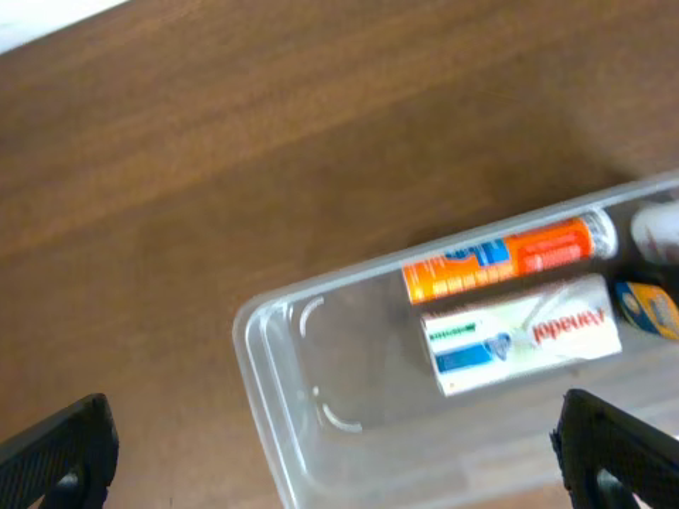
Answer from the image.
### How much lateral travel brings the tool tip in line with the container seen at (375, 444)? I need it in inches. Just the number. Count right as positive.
1.0

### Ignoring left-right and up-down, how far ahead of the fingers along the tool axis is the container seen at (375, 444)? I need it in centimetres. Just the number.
17.3

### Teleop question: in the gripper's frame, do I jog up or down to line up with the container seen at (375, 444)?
down

